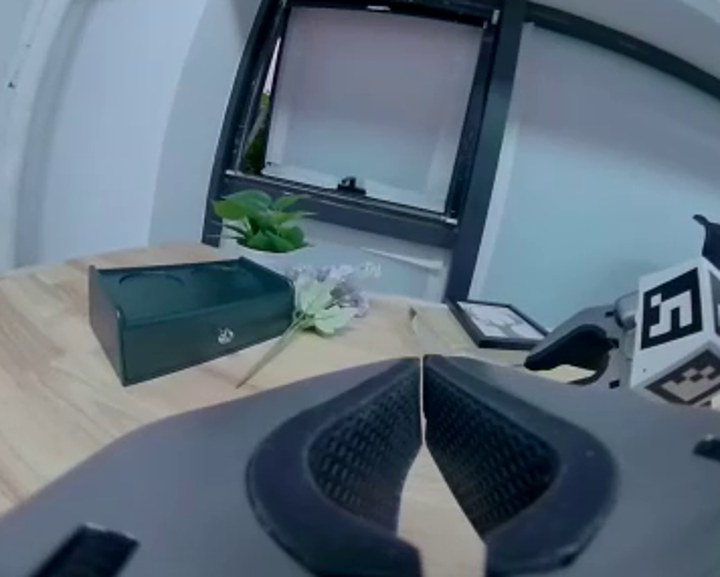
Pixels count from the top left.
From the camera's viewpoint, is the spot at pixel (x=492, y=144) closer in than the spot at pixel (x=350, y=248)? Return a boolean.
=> true
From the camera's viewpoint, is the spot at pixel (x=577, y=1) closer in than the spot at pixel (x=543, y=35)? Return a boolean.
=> true
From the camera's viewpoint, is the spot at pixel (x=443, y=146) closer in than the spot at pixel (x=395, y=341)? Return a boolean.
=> false
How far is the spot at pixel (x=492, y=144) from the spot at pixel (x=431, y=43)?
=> I get 481 millimetres.
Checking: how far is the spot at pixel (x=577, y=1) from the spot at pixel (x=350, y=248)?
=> Roughly 1216 millimetres.
